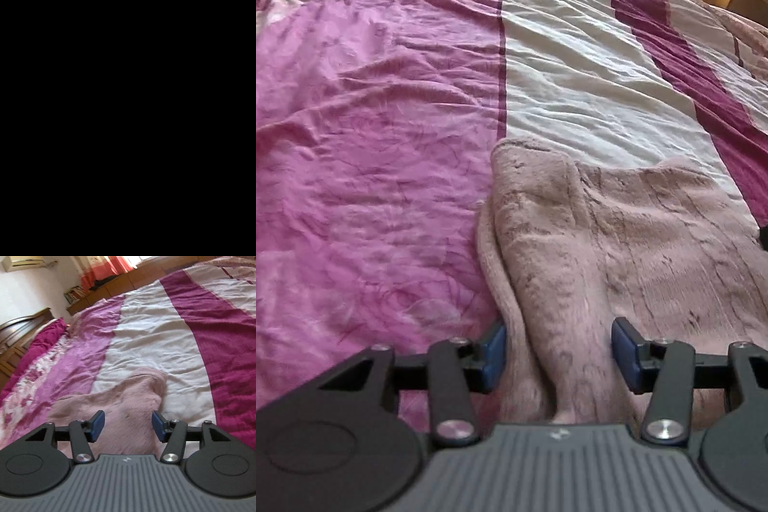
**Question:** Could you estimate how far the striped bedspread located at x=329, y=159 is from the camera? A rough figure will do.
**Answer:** Its depth is about 28 cm.

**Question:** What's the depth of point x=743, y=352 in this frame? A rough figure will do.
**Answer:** The camera is 8 cm from point x=743, y=352.

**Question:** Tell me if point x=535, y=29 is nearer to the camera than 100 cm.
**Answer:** Yes.

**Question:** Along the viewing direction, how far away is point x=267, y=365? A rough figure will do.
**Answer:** Depth: 16 cm.

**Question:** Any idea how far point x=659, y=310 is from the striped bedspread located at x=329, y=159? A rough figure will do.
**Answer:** Estimated: 28 cm.

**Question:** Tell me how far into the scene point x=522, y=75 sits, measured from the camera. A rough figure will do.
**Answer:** It's about 42 cm away.

